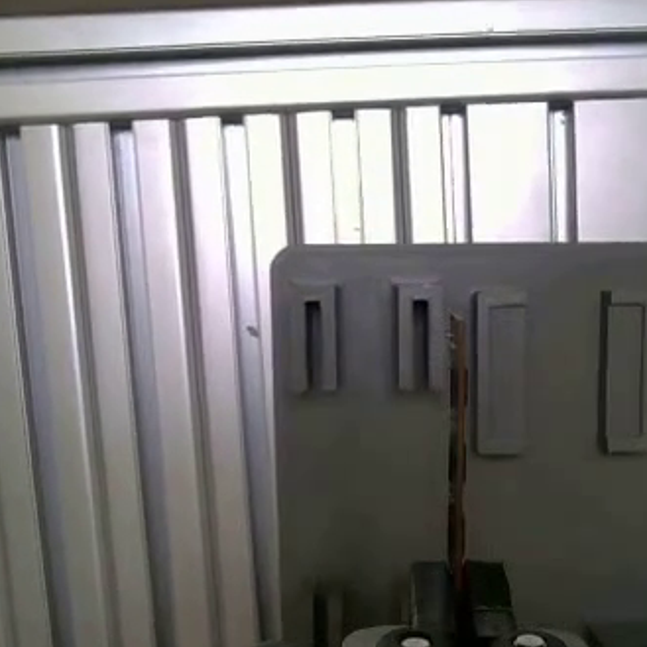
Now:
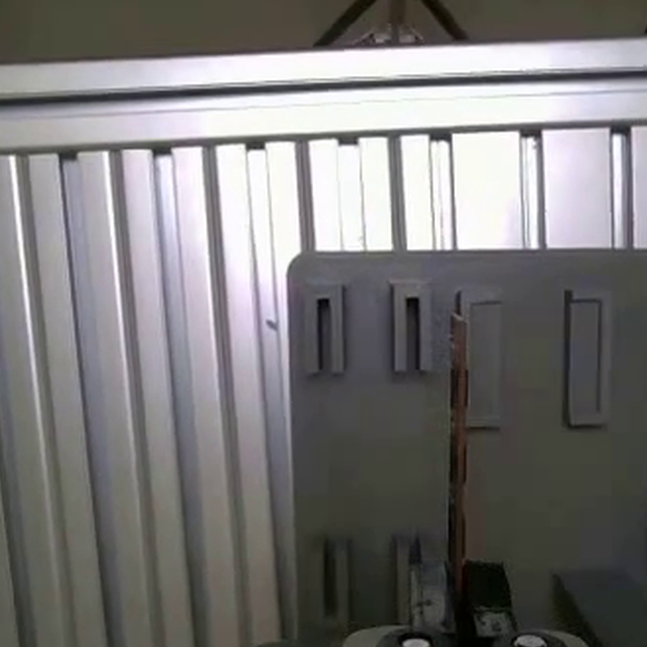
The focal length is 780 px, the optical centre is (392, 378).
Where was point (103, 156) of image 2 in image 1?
[51, 131]
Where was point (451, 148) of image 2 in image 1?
[465, 122]
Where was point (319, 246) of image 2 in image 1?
[308, 238]
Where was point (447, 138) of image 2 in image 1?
[461, 111]
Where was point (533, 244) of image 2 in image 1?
[562, 237]
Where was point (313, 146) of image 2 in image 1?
[302, 119]
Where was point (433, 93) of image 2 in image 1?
[446, 57]
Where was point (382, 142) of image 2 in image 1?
[384, 115]
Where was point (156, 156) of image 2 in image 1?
[114, 131]
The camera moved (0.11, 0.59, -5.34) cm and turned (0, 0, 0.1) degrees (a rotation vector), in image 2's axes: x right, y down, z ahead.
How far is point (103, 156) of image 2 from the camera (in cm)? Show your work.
In image 1: (51, 131)
Lens distortion: small
Corrected for the turn = (51, 131) rotated by (0, 0, -0.1) degrees = (51, 132)
Shift in x = 51 - 103 = -52 px
Pixels from centre = 51 - 392 = -341 px
Depth = (focal length * move right - pixels from centre * move ahead) / shift = (780 * 0.11 - (-341) * (-5.34)) / (-52) = (85.8 - 1820.94) / (-52) = -1735.14 / (-52) = 33.4 cm
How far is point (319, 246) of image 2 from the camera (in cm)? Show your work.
In image 1: (308, 238)
Lens distortion: small
Corrected for the turn = (308, 238) rotated by (0, 0, -0.1) degrees = (308, 238)
Shift in x = 308 - 319 = -11 px
Pixels from centre = 308 - 392 = -84 px
Depth = (focal length * move right - pixels from centre * move ahead) / shift = (780 * 0.11 - (-84) * (-5.34)) / (-11) = (85.8 - 448.56) / (-11) = -362.76 / (-11) = 33.0 cm
